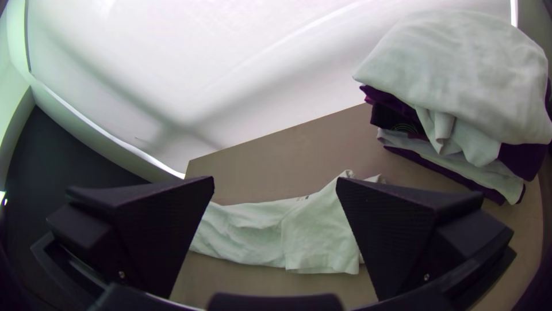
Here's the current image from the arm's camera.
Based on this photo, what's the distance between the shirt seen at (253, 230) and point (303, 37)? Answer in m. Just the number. 0.490
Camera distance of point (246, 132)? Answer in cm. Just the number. 77.4
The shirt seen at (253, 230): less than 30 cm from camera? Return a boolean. False
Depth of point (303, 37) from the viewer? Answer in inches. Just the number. 17.0
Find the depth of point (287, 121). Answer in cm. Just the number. 69.4
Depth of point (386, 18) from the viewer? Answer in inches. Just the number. 13.8
